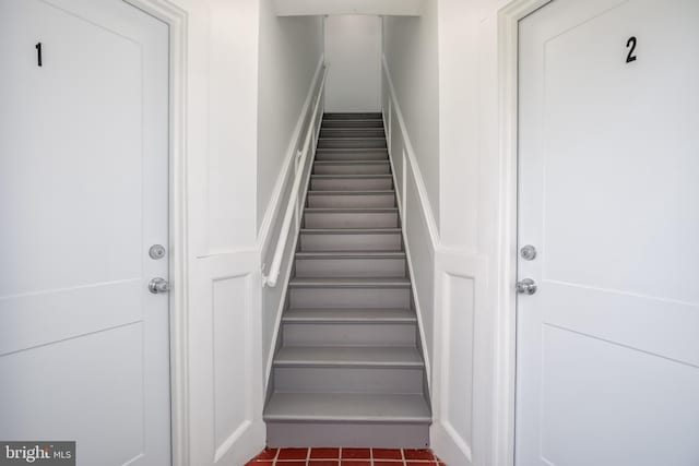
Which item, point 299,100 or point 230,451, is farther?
point 299,100

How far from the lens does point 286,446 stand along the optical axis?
1765 millimetres

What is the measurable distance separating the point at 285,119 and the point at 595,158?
1.85 m

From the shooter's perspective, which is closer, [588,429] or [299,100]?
[588,429]

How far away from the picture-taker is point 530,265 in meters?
1.37

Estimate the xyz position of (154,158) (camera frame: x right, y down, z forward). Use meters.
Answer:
(-0.76, -0.29, 1.37)

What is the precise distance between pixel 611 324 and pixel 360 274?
1.67 meters

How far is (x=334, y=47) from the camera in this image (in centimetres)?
545

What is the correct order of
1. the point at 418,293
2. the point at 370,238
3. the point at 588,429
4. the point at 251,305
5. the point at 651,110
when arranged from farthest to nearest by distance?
the point at 370,238
the point at 418,293
the point at 251,305
the point at 588,429
the point at 651,110

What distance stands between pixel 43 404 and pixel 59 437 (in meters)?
0.13

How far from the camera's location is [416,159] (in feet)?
7.41

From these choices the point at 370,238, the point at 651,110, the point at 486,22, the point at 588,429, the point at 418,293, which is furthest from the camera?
the point at 370,238

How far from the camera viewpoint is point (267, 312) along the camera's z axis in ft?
6.15

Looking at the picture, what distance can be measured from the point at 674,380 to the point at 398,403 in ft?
3.96

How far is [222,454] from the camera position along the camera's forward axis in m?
1.53

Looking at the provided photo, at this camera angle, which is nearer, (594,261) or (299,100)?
(594,261)

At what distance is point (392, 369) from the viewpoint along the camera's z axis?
6.34 ft

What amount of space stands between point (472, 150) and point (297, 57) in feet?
6.33

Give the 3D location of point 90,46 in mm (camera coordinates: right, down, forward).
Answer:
(-876, -631, 1185)

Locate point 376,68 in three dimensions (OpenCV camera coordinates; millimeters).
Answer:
(416, -2567, 5461)

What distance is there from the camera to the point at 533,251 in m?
1.35

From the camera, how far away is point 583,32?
3.88 ft

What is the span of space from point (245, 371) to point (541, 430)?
1281 mm
